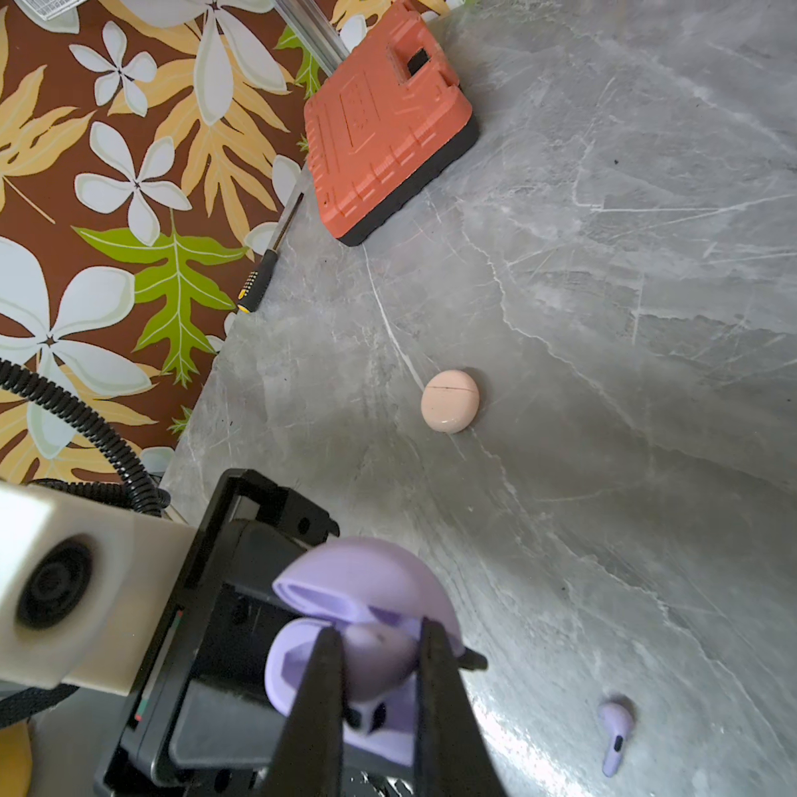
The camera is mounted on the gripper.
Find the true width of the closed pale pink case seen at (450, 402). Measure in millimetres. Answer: Just about 47 millimetres.
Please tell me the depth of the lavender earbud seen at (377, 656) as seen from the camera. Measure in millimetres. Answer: About 87 millimetres.
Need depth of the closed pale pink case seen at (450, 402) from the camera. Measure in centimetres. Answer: Somewhere near 35.4 centimetres.
